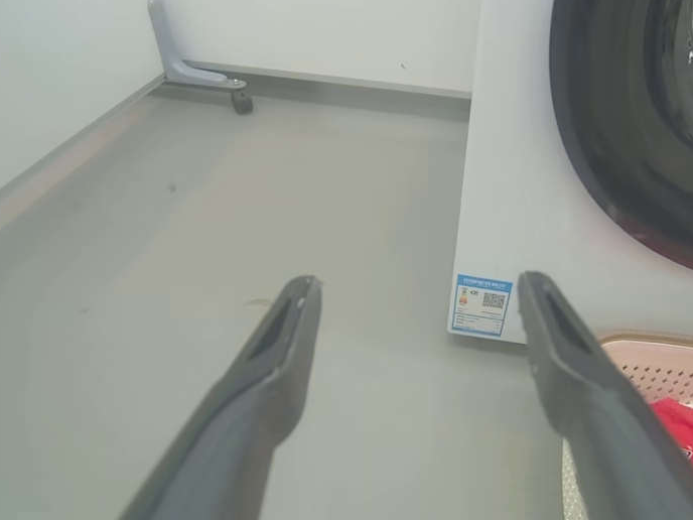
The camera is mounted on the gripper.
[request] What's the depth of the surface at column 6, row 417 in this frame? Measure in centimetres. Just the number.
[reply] 69.3
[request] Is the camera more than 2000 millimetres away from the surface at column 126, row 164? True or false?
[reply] false
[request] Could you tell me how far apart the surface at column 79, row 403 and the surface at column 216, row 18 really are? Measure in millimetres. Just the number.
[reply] 939
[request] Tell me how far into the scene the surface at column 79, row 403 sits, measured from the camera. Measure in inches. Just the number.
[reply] 27.5
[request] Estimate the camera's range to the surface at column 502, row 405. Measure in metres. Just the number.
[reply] 0.628
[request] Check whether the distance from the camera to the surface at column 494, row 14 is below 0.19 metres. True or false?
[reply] false
